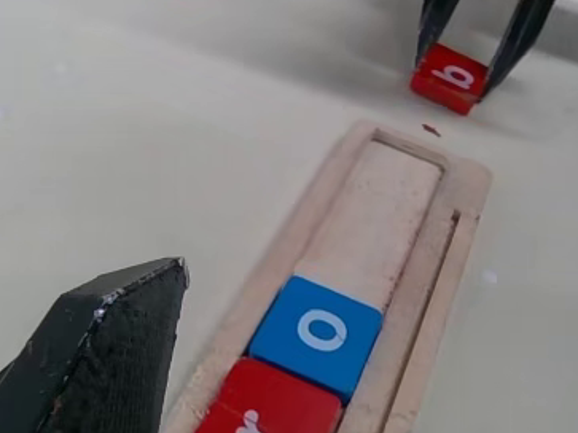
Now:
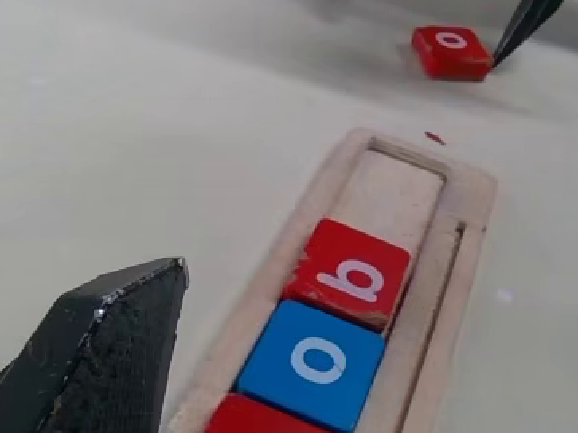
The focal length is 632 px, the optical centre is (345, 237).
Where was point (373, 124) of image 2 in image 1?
[375, 118]
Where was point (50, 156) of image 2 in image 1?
[74, 140]
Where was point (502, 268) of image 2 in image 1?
[491, 252]
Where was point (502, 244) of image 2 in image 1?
[492, 230]
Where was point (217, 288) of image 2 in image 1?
[229, 265]
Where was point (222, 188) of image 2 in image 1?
[233, 173]
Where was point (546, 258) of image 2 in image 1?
[532, 244]
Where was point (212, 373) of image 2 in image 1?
[226, 339]
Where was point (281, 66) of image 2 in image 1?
[288, 58]
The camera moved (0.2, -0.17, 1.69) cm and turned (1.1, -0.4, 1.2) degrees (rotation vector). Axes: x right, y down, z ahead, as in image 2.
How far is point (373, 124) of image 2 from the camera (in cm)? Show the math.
Same point in image 1: (375, 118)
Lens distortion: small
Corrected for the turn = (375, 118) rotated by (-1.1, 0.4, -1.2) degrees = (377, 130)
Disparity in y = 130 − 124 = 6 px, too small to triangulate
Estimated depth ≈ 25.0 cm
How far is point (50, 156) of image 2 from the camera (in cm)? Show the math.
Same point in image 1: (74, 140)
Lens distortion: small
Corrected for the turn = (74, 140) rotated by (-1.1, 0.4, -1.2) degrees = (78, 158)
Disparity in x = 78 − 50 = 28 px
Pixels from centre = 78 − 345 = -267 px
Depth = (focal length × move right − pixels from centre × move ahead) ÷ disparity = (632 × 0.2 − (-267) × 1.69) ÷ 28 = (126.4 − (-451.23)) ÷ 28 = 577.63 ÷ 28 = 20.6 cm
